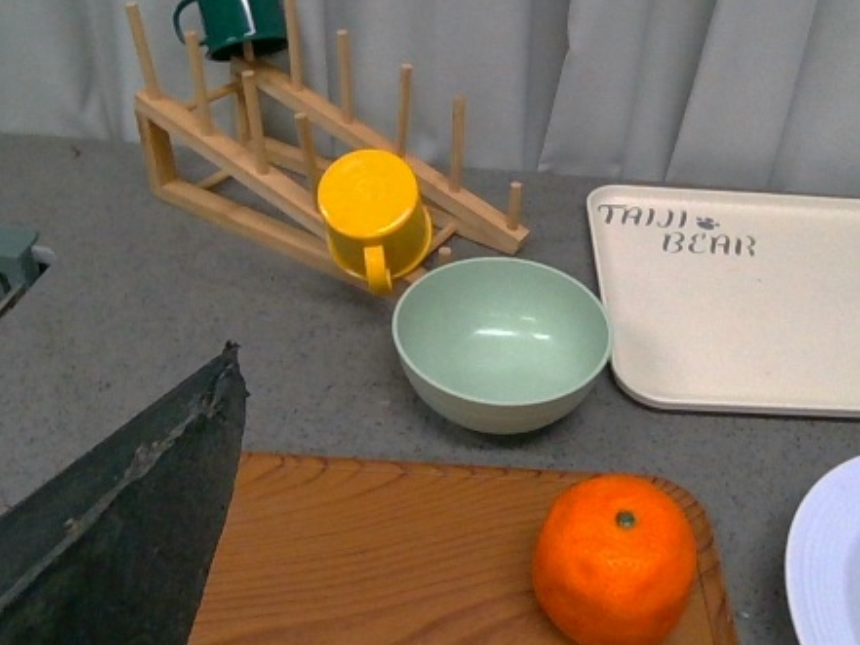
Input: Give me the width of the orange, please. Report lengths in centimetres.
Output: 6.9
Input: Estimate how far from the lens the orange is. Report lengths in centimetres.
Output: 32.8
